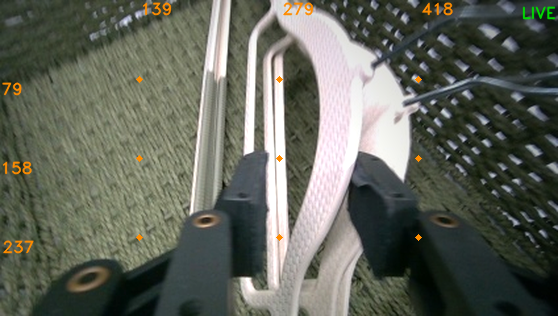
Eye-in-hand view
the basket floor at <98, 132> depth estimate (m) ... 0.22
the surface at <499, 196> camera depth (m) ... 0.17
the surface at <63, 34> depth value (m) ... 0.24
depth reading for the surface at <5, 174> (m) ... 0.19
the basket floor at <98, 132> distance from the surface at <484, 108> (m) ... 0.26
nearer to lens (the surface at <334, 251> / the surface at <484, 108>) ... surface at <334, 251>
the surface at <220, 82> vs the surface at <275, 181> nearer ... surface at <275, 181>
